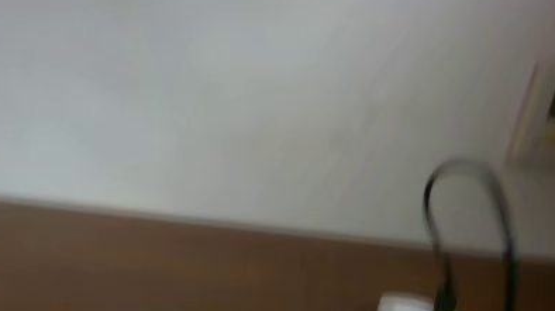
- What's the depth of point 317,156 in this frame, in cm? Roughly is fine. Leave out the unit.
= 63
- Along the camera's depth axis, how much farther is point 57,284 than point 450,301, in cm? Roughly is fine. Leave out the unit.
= 6
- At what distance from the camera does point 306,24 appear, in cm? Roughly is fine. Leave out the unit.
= 58
